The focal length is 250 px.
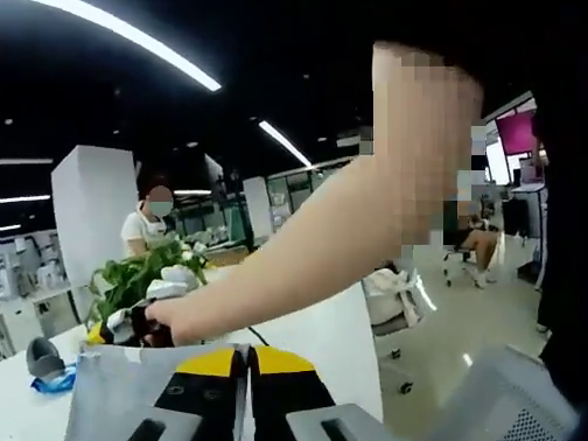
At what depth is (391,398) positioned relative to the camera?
3.452 ft

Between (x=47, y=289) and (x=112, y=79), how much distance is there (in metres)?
2.666

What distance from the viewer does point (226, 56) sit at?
2320mm

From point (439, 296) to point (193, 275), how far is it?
2.533 metres

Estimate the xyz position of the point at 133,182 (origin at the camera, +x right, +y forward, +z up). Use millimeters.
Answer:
(-2439, 3200, 628)

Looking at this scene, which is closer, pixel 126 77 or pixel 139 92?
pixel 126 77

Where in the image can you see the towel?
[111,389]

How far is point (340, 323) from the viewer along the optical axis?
23.32 inches

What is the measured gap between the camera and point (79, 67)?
136.8 centimetres

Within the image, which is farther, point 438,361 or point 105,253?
point 105,253

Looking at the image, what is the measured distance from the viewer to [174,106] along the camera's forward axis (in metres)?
2.846

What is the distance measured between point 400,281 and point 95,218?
3.364 m

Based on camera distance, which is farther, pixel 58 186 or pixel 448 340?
pixel 58 186

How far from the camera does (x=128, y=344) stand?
9.51 inches

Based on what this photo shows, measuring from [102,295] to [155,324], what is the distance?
0.429m

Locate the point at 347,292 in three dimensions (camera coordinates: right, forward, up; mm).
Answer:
(185, 803, -239)

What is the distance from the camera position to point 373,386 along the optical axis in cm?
33.0

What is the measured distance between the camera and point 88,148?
244.8 centimetres
